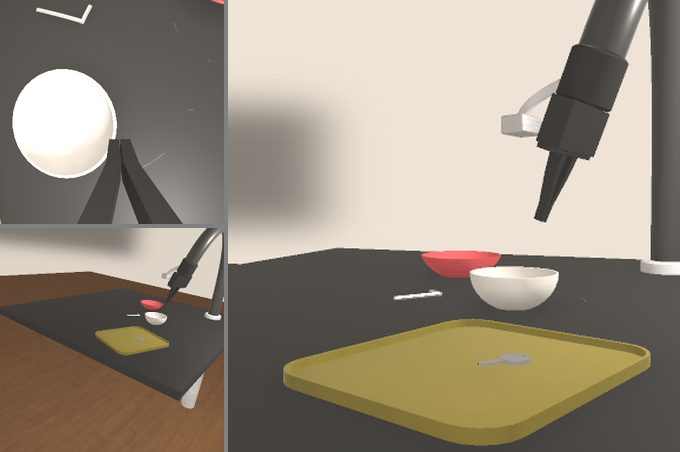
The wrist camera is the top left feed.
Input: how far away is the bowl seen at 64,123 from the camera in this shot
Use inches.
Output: 8.3in
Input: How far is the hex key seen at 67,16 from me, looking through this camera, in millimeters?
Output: 203mm
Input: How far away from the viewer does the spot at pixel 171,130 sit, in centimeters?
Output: 21.1cm
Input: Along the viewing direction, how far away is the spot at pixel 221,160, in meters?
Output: 0.211m
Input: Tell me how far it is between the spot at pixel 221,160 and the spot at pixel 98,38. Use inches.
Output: 8.8in
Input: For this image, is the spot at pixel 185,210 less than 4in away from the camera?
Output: no
